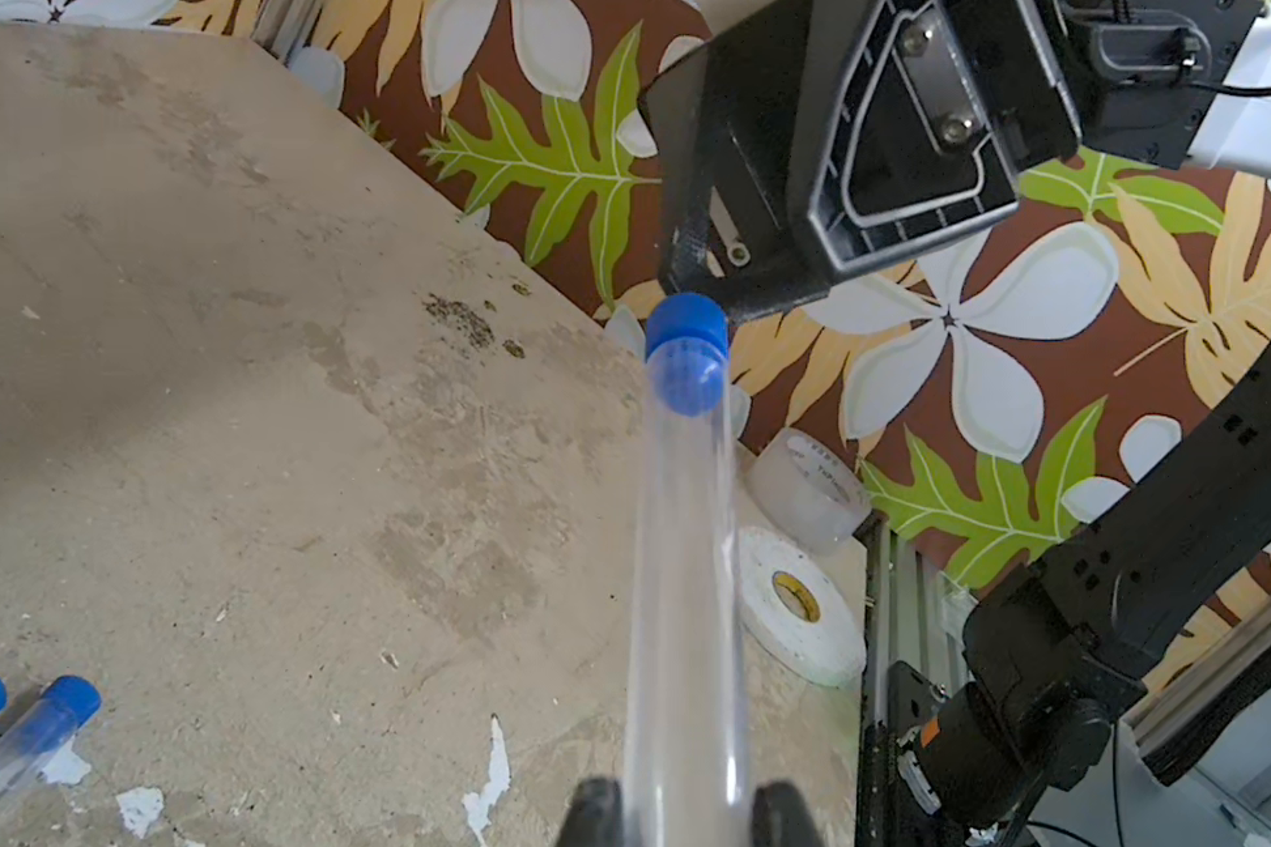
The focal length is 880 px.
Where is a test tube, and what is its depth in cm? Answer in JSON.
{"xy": [684, 791], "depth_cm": 9.1}
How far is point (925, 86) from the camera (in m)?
0.203
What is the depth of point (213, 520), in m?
0.382
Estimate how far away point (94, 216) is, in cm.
48.3
